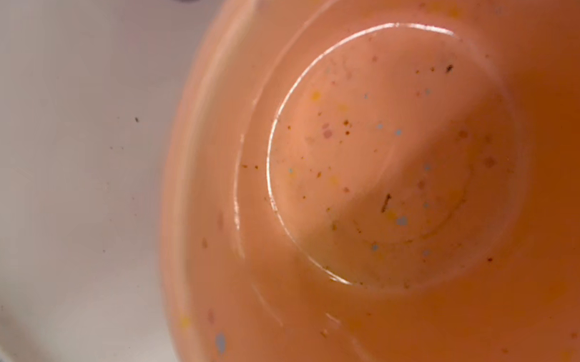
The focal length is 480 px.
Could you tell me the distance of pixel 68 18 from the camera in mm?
145

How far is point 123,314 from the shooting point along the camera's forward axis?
0.522ft

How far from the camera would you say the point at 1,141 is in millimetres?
150

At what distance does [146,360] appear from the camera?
16.2 centimetres

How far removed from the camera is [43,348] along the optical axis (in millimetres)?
159

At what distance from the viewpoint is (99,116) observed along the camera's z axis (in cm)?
14.9

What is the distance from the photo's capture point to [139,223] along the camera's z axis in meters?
0.154

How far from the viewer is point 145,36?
145mm

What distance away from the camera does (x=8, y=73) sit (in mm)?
147

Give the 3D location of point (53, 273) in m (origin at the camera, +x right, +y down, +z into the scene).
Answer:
(-0.081, 0.030, 0.157)

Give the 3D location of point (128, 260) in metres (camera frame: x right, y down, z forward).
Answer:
(-0.054, 0.025, 0.156)

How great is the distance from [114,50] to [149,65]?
0.011 meters

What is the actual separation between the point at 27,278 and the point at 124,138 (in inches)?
2.30

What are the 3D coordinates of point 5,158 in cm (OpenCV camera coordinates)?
(-9.2, -0.6, 15.1)
